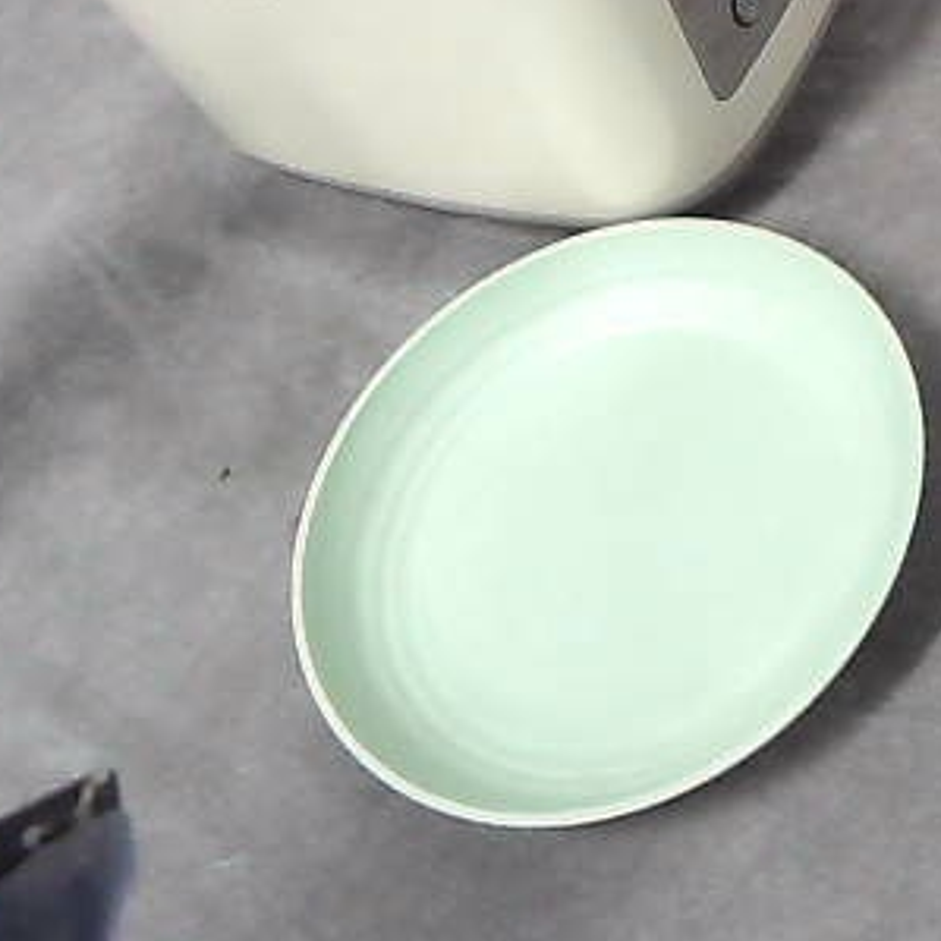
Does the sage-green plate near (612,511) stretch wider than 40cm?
no

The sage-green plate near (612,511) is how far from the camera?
43.2cm

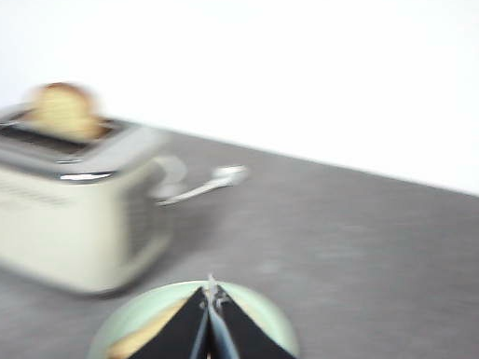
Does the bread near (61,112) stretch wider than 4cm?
yes

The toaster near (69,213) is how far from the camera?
44.8cm

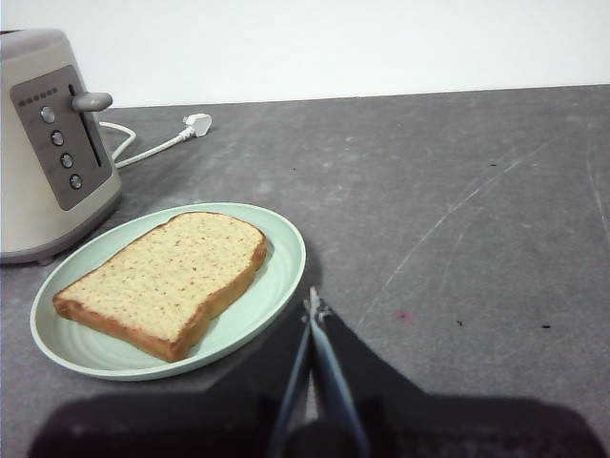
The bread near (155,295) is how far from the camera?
30.9cm

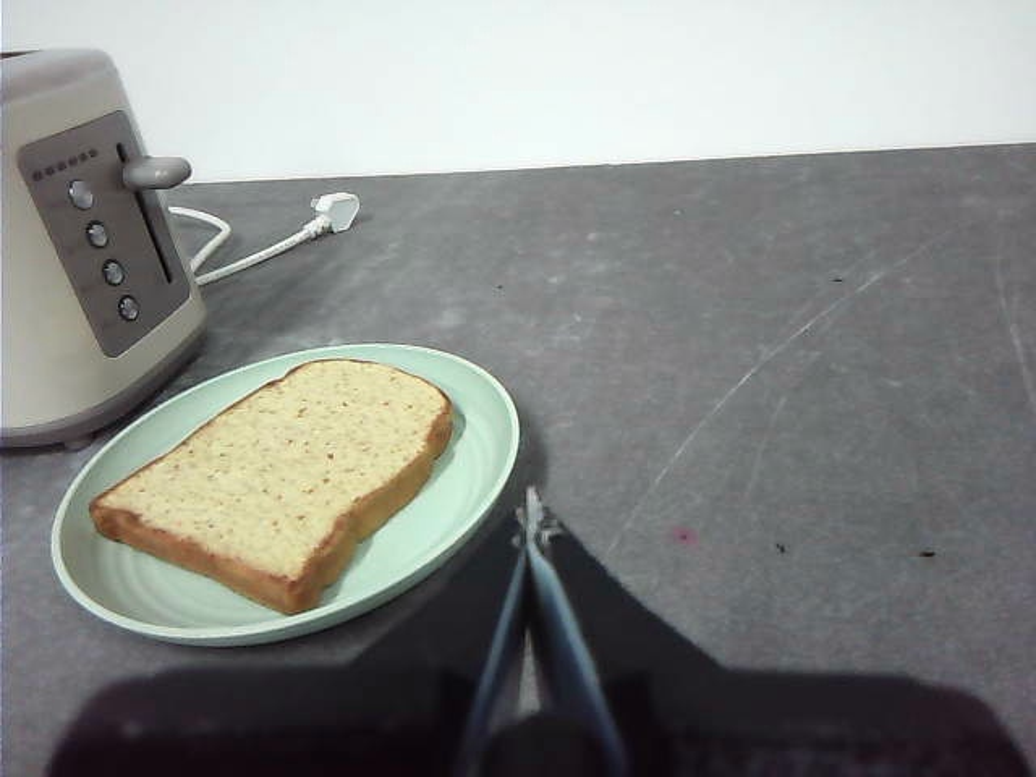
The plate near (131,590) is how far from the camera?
29.4cm

